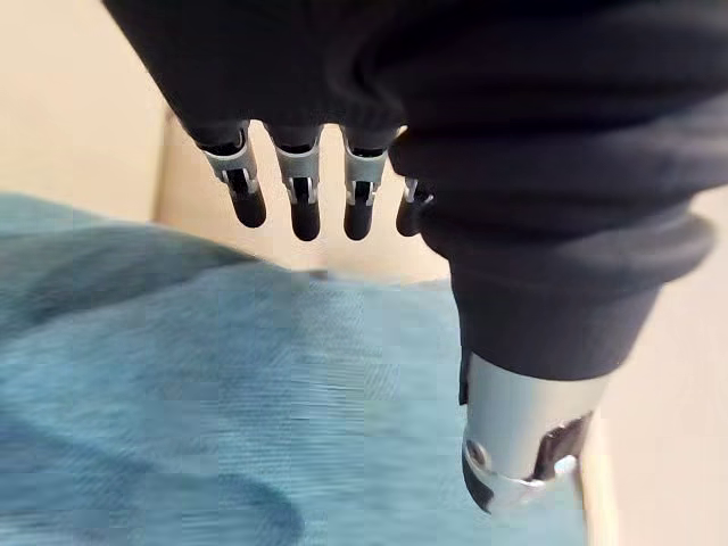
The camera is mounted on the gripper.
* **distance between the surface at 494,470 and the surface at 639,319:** 43 mm.
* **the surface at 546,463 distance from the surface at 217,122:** 118 mm.
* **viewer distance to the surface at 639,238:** 55 mm.
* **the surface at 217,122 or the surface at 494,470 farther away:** The surface at 217,122.
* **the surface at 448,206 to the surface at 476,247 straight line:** 9 mm.
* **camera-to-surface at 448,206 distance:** 62 mm.
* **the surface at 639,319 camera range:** 65 mm.
